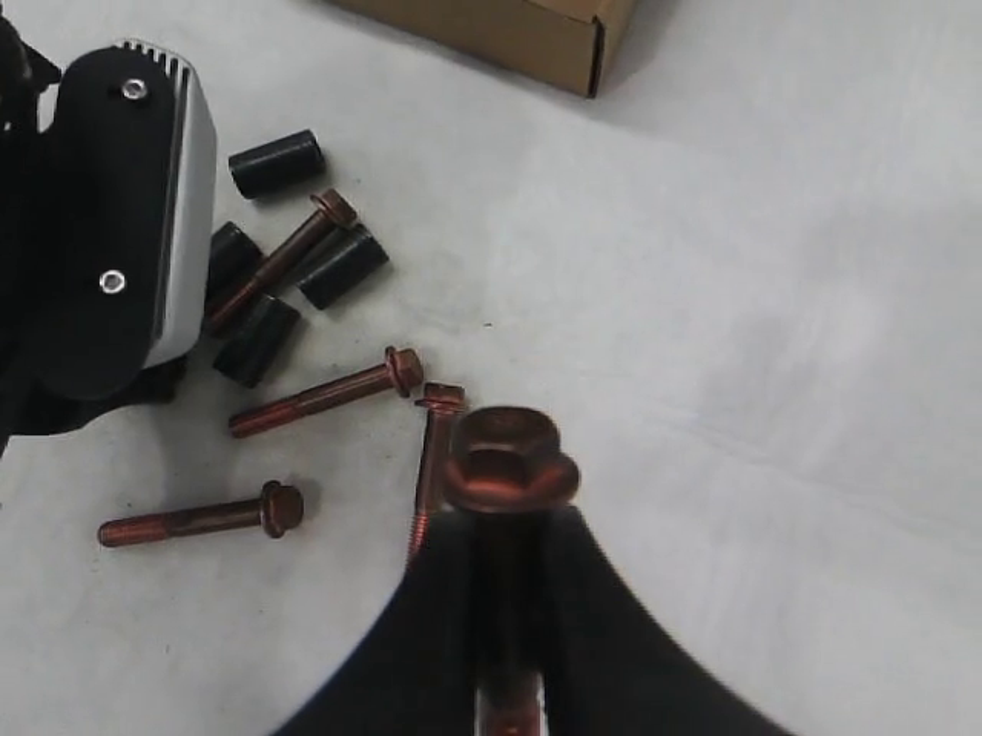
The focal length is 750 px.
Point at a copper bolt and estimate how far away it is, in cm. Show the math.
Location: (401, 374)
Endpoints: (255, 435), (420, 362)
Apparent span = √((420 − 255)² + (435 − 362)²) = 180 px
True span ≈ 6.2 cm
Depth = focal length × true span / apparent span = 750 × 6.2 / 180 = 25.8 cm
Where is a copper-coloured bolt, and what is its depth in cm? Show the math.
Location: (445, 402)
Endpoints: (409, 537), (445, 386)
Apparent span = √((445 − 409)² + (537 − 386)²) = 155 px
True span ≈ 5.2 cm
Depth = focal length × true span / apparent span = 750 × 5.2 / 155 = 25.2 cm
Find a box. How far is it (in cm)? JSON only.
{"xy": [560, 42], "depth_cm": 24.5}
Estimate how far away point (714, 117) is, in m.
0.265
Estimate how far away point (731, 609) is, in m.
0.240
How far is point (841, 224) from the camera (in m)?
0.257
